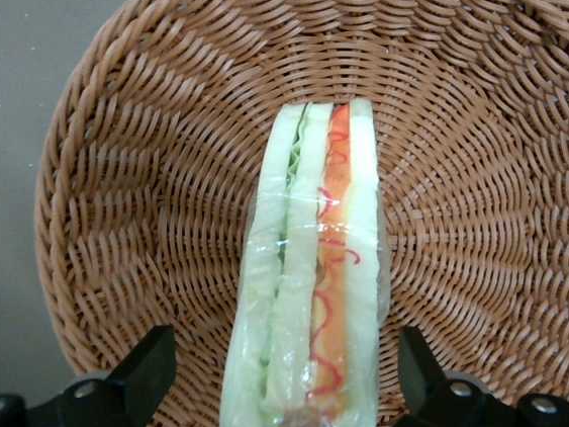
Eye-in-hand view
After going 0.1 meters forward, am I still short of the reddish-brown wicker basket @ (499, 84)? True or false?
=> false
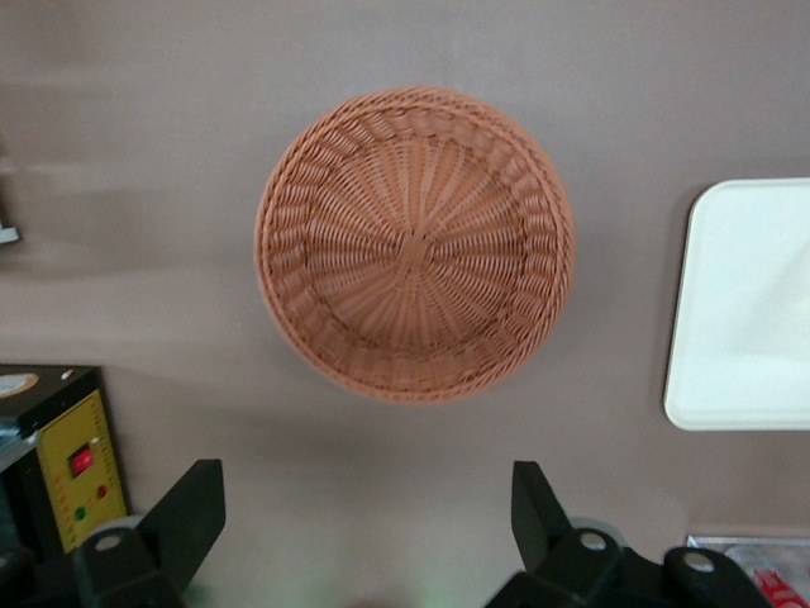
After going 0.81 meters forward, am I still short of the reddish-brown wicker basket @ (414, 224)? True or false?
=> false
